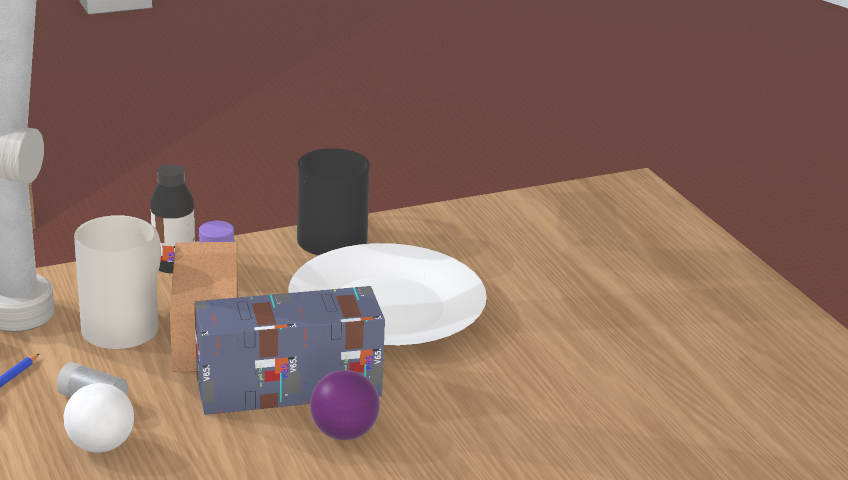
| the bottle @ <172, 212>-point <449, 87> closer to camera | bottle @ <172, 212> |
| which nearer point <310, 79> vs point <110, 410> | point <110, 410> |
| camera range to point <317, 315> (cm) | 148 |
| closer to camera (the ball @ <344, 405> vs point <435, 258>) | ball @ <344, 405> |
| camera depth of the box @ <284, 346> (cm) | 147 |
| depth reading for point <92, 413> (cm) | 139 |
| point <782, 279> z-depth (cm) | 177 |
